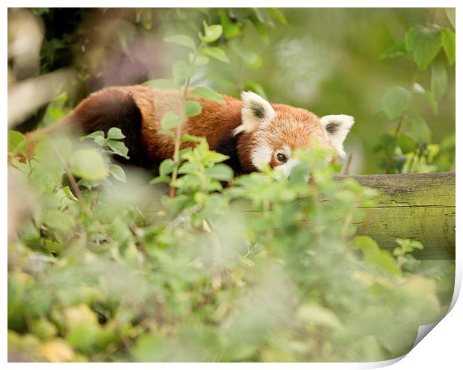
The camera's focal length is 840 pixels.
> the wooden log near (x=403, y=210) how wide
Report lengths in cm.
My estimate is 13 cm.
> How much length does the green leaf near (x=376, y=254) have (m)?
It's about 0.08 m long.
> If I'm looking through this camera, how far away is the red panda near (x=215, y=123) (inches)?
Depth: 67 in.
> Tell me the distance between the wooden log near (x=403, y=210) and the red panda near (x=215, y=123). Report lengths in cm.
Approximately 46 cm.
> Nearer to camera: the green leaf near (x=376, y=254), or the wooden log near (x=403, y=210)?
I'd say the green leaf.
